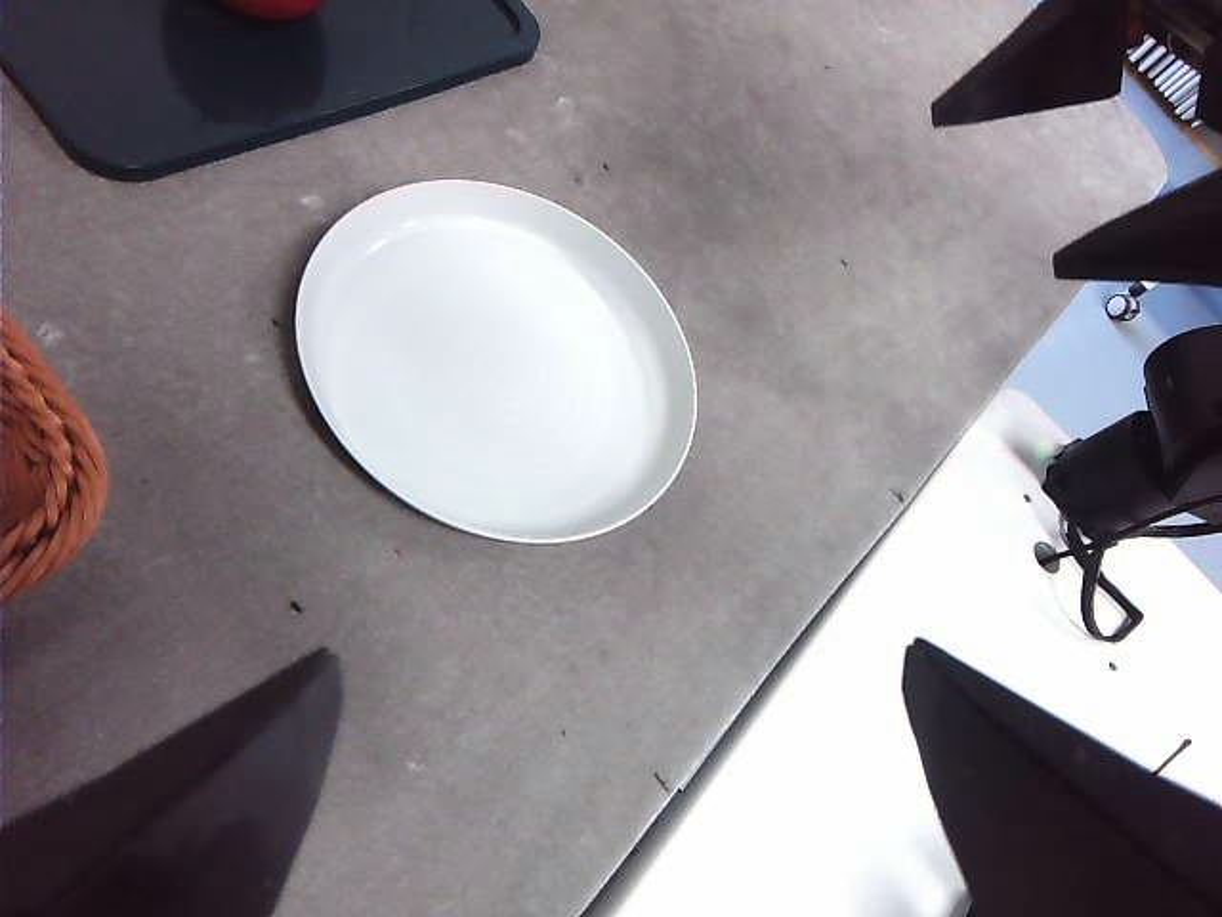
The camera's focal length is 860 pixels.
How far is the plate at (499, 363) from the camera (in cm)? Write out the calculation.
Physical size ≈ 18.9 cm
Edges: (308, 267), (686, 456)
Size in pixels = sqrt((686 - 308)^2 + (456 - 267)^2) = 423 px
Depth = focal length * physical size / size in pixels = 860 * 18.9 / 423 = 38.4 cm
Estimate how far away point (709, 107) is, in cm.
56.3
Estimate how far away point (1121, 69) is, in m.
0.270
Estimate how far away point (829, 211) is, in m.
0.575
